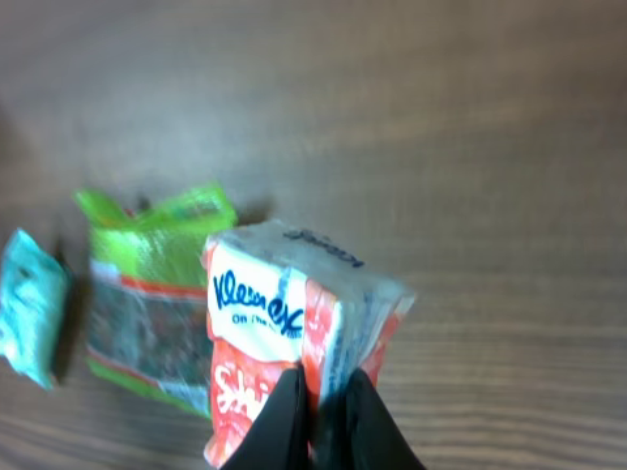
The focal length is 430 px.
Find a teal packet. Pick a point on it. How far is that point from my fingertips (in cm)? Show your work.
Where the fingertips would meet: pixel (325, 389), depth ≈ 9.5 cm
Teal packet: pixel (18, 334), depth ≈ 35.5 cm
Ahead = object depth - fingertip depth = 35.5 - 9.5 = 26.0 cm
Right of the fingertips ≈ -26.0 cm
Down from the fingertips ≈ 5.1 cm
Straight-line distance = √(ahead² + right² + down²) = √(26.0² + (-26.0)² + 5.1²) = 37.1 cm
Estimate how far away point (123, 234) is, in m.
0.303
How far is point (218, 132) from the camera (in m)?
0.327
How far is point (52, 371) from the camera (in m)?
0.392
